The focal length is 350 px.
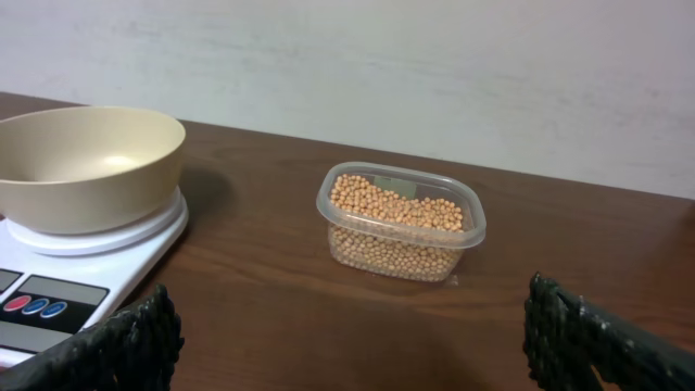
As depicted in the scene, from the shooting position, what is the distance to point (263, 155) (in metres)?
0.550

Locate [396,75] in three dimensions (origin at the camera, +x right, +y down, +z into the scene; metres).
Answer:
(0.084, -0.188, 0.559)

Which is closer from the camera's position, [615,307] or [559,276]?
[615,307]

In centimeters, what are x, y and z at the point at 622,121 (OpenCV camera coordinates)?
(44.7, -11.7, 56.0)

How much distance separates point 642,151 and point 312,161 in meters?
0.548

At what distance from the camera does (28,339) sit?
0.235m

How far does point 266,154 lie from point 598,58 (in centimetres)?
52.2

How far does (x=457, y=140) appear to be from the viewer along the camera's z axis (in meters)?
0.602

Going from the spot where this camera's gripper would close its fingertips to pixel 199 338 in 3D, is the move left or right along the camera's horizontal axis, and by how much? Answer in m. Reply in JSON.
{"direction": "left", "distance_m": 0.111}

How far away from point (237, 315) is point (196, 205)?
0.176m

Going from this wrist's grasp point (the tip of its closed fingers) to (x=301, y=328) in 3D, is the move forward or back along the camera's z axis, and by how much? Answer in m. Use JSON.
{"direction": "forward", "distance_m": 0.190}

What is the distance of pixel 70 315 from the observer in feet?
0.822

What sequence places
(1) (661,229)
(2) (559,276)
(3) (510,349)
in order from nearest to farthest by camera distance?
(3) (510,349)
(2) (559,276)
(1) (661,229)

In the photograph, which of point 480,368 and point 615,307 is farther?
point 615,307

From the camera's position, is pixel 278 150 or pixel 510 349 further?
pixel 278 150

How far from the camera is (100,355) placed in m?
0.070

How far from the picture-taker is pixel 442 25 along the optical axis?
1.702 ft

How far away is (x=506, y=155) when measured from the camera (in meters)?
0.607

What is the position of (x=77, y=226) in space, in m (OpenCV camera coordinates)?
(-0.210, 0.026, 0.274)

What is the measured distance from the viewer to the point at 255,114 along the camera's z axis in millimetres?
614

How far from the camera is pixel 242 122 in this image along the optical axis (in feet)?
2.045

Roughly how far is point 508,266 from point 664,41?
426mm

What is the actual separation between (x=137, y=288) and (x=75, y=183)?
0.105 meters

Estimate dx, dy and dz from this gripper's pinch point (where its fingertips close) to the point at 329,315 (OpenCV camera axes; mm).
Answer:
(-12, 69, 205)

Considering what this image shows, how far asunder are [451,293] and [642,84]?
48.0 centimetres

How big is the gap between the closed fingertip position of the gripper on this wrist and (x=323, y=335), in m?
0.204

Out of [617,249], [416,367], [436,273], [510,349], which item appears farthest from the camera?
[617,249]
